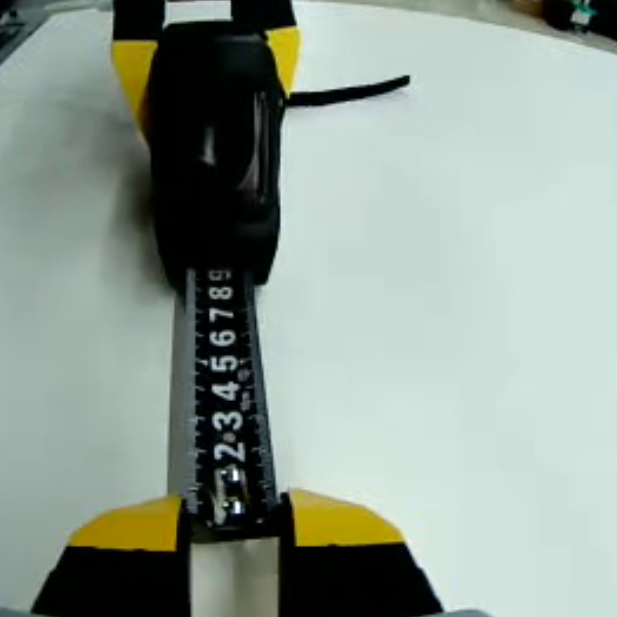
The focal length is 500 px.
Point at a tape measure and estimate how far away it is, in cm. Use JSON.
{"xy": [229, 458], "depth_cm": 12.0}
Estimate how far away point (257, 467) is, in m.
0.118
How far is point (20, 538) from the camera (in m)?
0.120
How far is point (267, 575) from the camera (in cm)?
11.6
